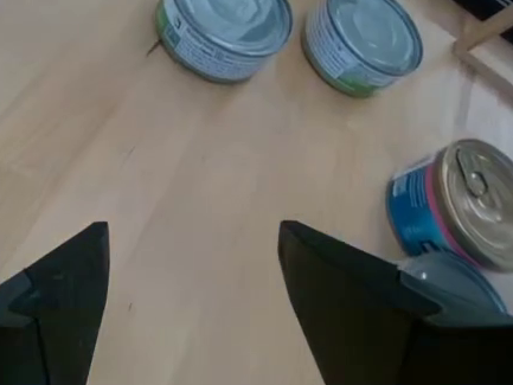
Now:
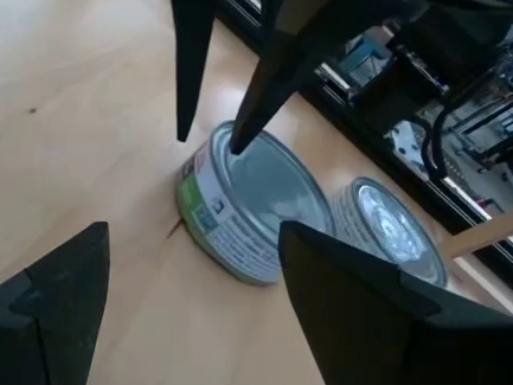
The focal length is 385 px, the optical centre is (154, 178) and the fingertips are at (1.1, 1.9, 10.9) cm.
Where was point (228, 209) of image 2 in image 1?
[183, 24]
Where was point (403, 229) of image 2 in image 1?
[381, 21]
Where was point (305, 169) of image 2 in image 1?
out of view
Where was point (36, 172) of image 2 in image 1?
[39, 21]
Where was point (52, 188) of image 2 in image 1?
[52, 32]
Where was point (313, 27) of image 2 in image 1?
out of view
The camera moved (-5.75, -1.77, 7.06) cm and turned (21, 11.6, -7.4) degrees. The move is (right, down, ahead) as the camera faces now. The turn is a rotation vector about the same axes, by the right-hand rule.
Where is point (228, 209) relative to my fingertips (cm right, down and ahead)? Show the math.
In image 1: (183, 24)
Lens distortion: small
Without the rotation = (183, 24) rotated by (-21, -11.6, 7.4) degrees = (114, 172)
Disparity in x = 114 - 228 = -114 px
Pixels from centre = 114 - 154 = -40 px
Depth = (focal length * move right - pixels from centre * move ahead) / disparity = (385 * (-5.75) - (-40) * 7.06) / (-114) = (-2213.75 - (-282.4)) / (-114) = -1931.35 / (-114) = 16.9 cm
Right of the camera = (x - centre x) * depth / focal length = (228 - 154) * 16.9 / 385 = 3.2 cm
Down from the camera = (y - centre y) * depth / focal length = (209 - 178) * 16.9 / 385 = 1.4 cm
From the fingertips = (right, down, depth) - fingertips = (3.2, 1.4, 16.9) - (1.1, 1.9, 10.9) = (2.1, -0.5, 6.0) cm
Would closing now pinch that exact spot? no
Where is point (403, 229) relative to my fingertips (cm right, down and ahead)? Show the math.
In image 1: (381, 21)
Lens distortion: small
Without the rotation = (381, 21) rotated by (-21, -11.6, 7.4) degrees = (283, 198)
Disparity in x = 283 - 403 = -120 px
Pixels from centre = 283 - 154 = 129 px
Depth = (focal length * move right - pixels from centre * move ahead) / disparity = (385 * (-5.75) - 129 * 7.06) / (-120) = (-2213.75 - 910.74) / (-120) = -3124.49 / (-120) = 26.0 cm
Right of the camera ~ 17.0 cm
Down from the camera ~ 3.4 cm
From the fingertips = (right, down, depth) - fingertips = (17.0, 3.4, 26.0) - (1.1, 1.9, 10.9) = (15.9, 1.5, 15.1) cm
Would closing now pinch that exact spot? no
